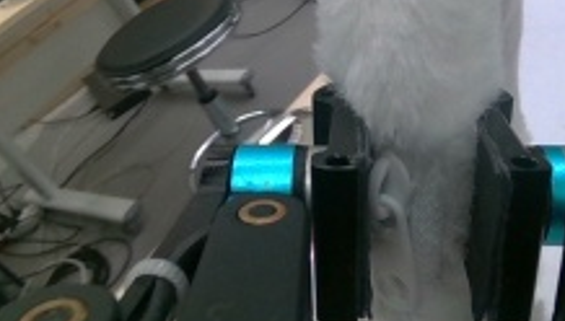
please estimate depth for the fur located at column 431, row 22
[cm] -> about 9.2 cm
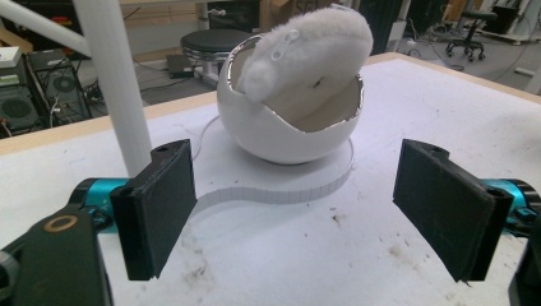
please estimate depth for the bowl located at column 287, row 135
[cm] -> about 21.9 cm
